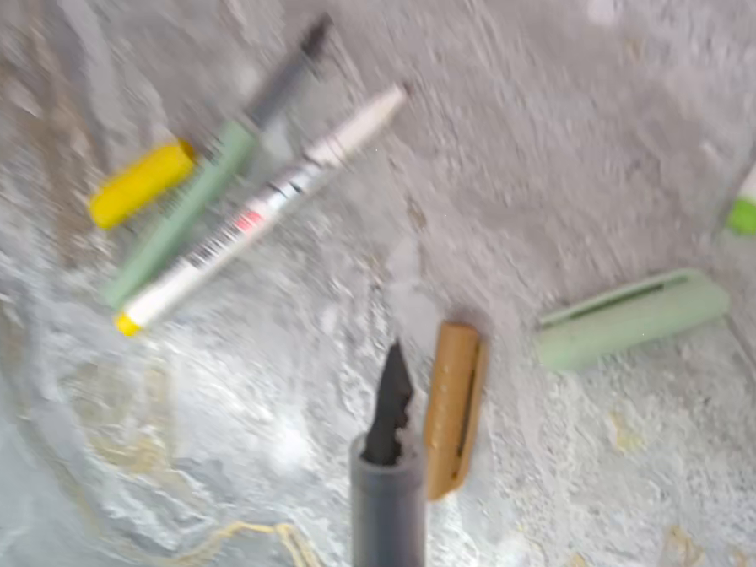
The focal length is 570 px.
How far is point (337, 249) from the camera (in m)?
0.20
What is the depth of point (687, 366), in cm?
18.4
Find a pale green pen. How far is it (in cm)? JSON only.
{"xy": [231, 150], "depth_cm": 19.2}
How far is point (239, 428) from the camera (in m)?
0.21
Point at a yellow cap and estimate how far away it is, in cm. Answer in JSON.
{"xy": [164, 168], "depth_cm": 19.8}
